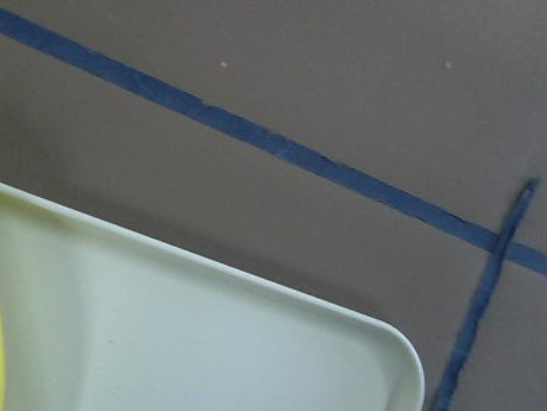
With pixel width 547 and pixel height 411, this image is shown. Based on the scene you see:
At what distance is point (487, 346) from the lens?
319 millimetres

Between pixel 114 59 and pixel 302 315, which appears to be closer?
pixel 114 59

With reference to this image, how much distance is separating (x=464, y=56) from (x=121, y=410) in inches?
8.76

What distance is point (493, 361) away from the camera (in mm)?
320

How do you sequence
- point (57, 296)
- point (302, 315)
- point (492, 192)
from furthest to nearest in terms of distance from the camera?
point (492, 192)
point (302, 315)
point (57, 296)

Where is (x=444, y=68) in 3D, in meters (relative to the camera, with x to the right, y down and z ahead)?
(0.081, -0.065, 0.304)

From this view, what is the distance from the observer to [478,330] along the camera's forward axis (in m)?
0.32

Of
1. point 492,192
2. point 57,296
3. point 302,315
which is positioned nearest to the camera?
point 57,296

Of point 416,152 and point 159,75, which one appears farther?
point 416,152

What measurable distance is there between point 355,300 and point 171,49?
14.0cm

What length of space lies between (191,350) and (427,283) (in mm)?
114

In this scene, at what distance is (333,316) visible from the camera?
0.29 metres

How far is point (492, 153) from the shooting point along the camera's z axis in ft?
1.02

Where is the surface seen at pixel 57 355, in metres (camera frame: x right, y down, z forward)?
(-0.088, 0.061, 0.270)

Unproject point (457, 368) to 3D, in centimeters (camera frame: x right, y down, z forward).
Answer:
(8.8, 7.8, 31.5)

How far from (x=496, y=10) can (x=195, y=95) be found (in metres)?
0.15

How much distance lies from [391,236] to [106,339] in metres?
0.14

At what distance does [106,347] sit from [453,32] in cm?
21.2

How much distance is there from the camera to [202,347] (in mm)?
285

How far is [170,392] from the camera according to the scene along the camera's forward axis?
11.16 inches

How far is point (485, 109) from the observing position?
1.017 feet

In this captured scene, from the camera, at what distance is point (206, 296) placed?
0.931 feet

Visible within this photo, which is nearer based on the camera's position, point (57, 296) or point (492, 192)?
point (57, 296)
